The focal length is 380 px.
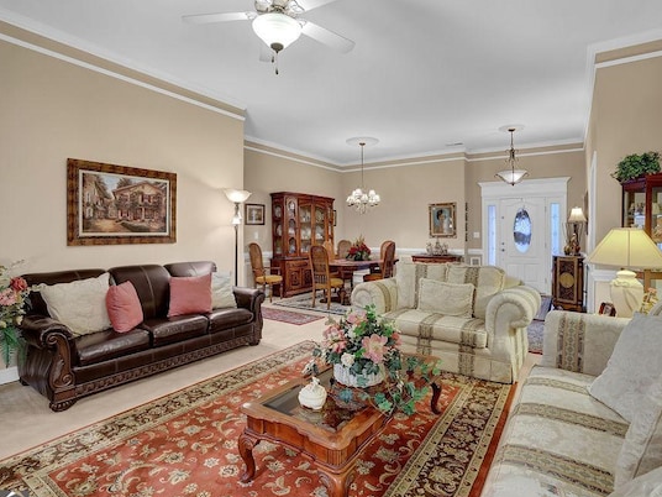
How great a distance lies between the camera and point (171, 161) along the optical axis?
4.61 m

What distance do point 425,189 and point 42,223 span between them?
6822mm

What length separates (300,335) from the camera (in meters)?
4.69

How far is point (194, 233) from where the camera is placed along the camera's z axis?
16.1 feet

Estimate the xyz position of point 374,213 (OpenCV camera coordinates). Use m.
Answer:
(1.07, -0.85, 9.08)

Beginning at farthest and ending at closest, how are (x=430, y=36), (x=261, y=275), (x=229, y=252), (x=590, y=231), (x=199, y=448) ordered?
(x=261, y=275) → (x=229, y=252) → (x=590, y=231) → (x=430, y=36) → (x=199, y=448)

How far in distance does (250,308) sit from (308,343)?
768 mm

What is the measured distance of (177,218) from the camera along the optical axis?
4690mm

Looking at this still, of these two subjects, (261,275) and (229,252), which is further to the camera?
(261,275)

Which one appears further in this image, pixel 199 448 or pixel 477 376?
pixel 477 376

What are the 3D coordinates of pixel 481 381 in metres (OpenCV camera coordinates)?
(1.29, 1.14, 3.18)

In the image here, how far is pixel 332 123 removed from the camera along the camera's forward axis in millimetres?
6255

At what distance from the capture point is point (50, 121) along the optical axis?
3603mm

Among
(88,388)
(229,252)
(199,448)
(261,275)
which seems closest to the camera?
(199,448)

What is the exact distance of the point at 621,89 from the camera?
140 inches

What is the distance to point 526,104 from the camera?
5.27m

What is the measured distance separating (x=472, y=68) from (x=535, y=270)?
484 cm

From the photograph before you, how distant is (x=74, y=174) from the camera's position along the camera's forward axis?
376 centimetres

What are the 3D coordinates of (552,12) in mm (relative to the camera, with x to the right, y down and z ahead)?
(1871, -1981, 3130)

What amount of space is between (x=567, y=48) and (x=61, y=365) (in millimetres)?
5234

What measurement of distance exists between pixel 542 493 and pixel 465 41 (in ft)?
12.3

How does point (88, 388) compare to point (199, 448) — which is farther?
point (88, 388)

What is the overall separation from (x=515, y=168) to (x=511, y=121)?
5.88 ft
